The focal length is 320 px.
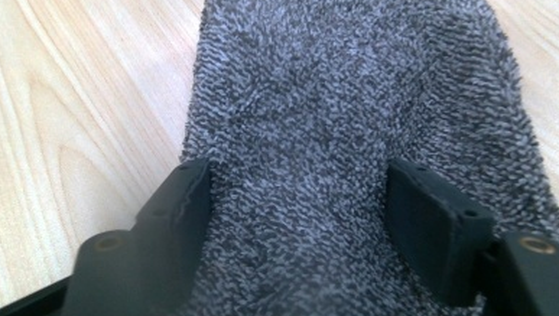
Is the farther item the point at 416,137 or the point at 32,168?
the point at 32,168

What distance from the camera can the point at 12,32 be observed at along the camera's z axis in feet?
0.500

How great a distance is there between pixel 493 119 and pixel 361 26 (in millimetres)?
57

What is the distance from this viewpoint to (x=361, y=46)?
0.119 meters

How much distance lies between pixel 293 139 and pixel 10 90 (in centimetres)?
13.5

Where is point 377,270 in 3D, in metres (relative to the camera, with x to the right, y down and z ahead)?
(0.027, 0.031, 0.085)

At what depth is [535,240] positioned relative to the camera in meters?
0.062

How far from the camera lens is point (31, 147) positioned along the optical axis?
12.8 cm

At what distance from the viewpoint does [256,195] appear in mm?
93

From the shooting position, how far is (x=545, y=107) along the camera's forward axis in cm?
12.6

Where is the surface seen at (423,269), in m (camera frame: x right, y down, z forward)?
(0.034, 0.027, 0.075)

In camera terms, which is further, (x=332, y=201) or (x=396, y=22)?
(x=396, y=22)

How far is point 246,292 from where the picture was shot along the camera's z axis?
8.3 cm

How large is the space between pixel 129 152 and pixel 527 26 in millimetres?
179

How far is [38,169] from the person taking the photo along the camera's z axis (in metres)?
0.124

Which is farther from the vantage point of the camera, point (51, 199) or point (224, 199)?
point (51, 199)

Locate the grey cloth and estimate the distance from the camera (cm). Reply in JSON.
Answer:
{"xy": [341, 98], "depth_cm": 10.7}

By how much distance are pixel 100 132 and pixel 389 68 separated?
0.117 metres
